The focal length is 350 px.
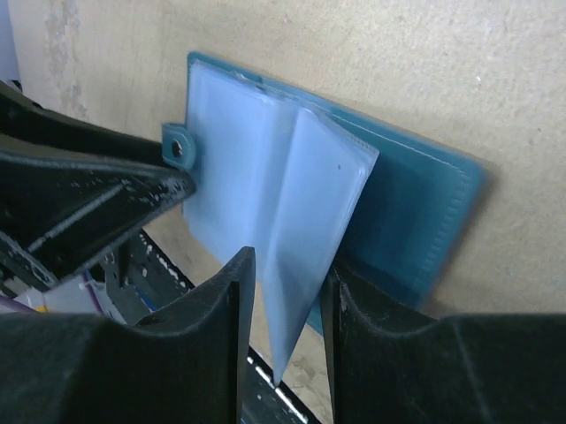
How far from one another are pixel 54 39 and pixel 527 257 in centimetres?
43.3

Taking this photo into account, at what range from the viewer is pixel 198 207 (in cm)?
20.1

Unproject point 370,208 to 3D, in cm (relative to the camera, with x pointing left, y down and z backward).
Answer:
(-3.1, -0.3, -13.4)

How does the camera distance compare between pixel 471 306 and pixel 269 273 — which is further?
pixel 269 273

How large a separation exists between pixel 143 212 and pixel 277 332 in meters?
0.091

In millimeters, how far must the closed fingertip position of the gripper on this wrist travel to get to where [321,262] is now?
28

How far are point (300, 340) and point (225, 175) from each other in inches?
3.78

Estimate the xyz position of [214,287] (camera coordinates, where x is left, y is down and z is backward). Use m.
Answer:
(0.021, 0.020, -0.097)

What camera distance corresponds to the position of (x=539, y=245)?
0.099 meters

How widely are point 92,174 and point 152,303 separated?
0.184 metres

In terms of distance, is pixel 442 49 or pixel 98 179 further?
pixel 98 179

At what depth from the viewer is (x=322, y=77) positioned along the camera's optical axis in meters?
0.136

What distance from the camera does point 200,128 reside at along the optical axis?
0.181 m

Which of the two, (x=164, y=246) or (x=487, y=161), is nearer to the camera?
(x=487, y=161)

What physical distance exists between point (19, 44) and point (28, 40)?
0.048m

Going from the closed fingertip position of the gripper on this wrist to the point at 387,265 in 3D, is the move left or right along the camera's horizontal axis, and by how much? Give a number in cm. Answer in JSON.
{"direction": "right", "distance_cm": 3.9}

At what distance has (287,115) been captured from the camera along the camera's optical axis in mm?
142

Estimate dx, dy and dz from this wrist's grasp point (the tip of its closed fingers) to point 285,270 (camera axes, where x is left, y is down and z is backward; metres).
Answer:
(0.000, 0.008, -0.002)

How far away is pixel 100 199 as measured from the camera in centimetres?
16.6

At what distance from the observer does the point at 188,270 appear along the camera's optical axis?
0.257 metres

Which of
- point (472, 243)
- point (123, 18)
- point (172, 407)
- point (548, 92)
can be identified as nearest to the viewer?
point (172, 407)

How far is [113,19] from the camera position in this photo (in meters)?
0.247

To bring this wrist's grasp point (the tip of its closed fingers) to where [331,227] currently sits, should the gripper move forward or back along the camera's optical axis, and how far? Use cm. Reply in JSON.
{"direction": "back", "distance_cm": 2.8}

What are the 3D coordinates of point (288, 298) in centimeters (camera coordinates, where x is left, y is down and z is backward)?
(0.0, 3.5, -14.8)

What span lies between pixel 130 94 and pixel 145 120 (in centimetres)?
2.7

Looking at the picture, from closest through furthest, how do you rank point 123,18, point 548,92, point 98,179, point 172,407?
point 172,407, point 548,92, point 98,179, point 123,18

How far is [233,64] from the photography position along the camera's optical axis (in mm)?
166
